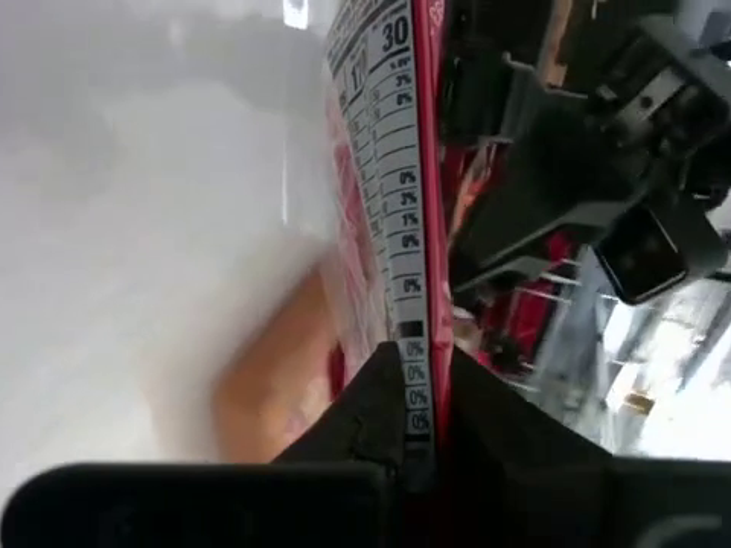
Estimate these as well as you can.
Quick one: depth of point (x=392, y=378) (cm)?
Somewhere near 8.2 cm.
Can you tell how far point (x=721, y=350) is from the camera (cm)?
It's roughly 364.7 cm from the lens.
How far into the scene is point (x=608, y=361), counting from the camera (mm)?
I'd estimate 4720 mm.
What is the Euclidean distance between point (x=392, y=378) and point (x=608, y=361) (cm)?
Around 525.5 cm.
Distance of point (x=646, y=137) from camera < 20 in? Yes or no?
Yes
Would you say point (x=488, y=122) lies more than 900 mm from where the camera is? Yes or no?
No
